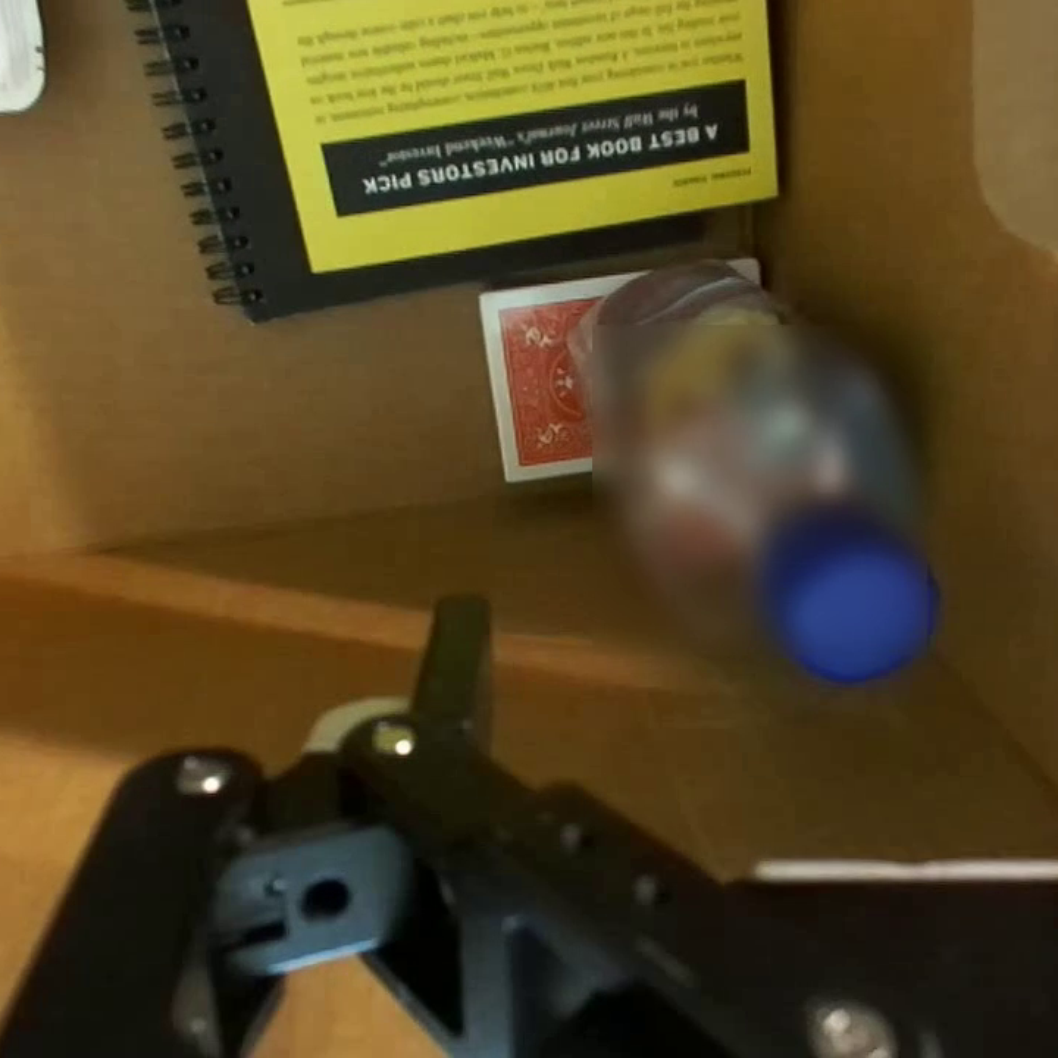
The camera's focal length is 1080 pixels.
[INFO] the blue cap breadth (mm): 32
[INFO] nearest to cam (the blue cap|the bottle): blue cap
